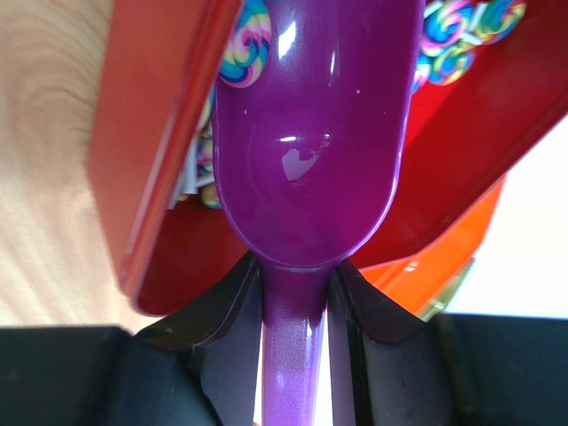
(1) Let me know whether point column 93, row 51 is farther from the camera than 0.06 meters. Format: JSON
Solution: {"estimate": true}
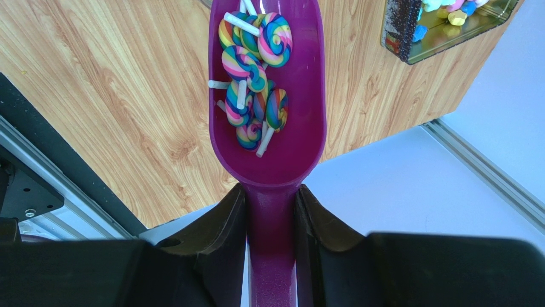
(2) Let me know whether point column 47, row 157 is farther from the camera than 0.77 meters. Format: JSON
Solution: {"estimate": false}
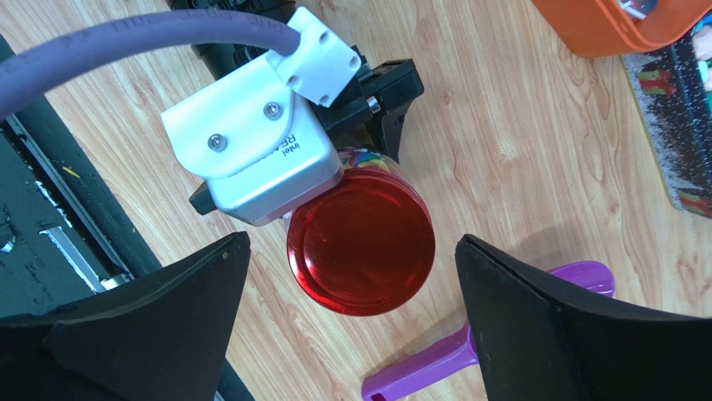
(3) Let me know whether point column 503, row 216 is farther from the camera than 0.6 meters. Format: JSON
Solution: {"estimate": false}
